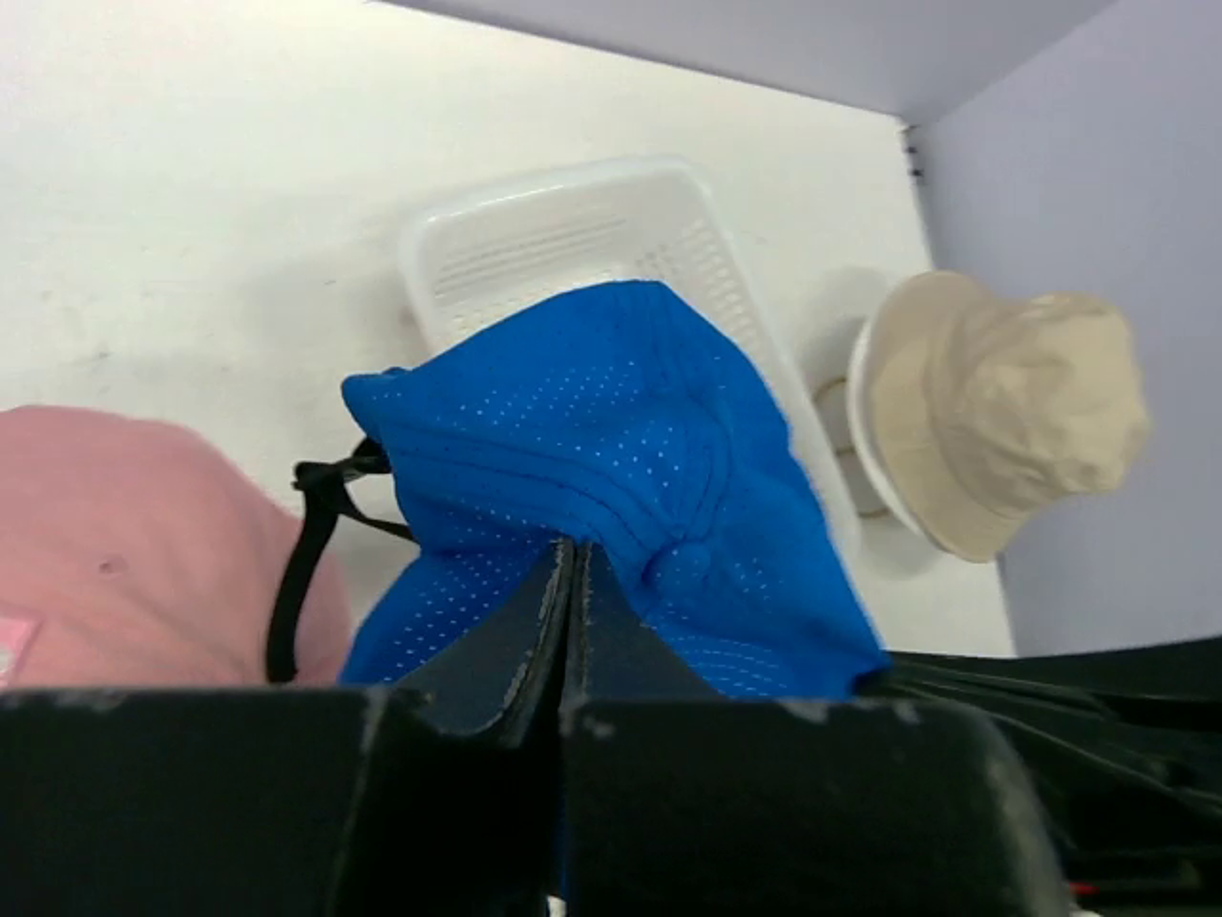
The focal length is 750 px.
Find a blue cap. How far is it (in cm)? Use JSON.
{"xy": [604, 419], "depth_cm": 16.8}
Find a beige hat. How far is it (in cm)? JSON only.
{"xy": [1007, 405], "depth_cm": 54.8}
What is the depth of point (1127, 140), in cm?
73.4
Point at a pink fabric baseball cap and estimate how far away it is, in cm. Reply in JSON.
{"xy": [142, 549], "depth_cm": 24.5}
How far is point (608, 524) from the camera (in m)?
0.153
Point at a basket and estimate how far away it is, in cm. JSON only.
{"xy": [493, 249], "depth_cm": 52.5}
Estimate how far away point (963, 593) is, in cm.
79.3
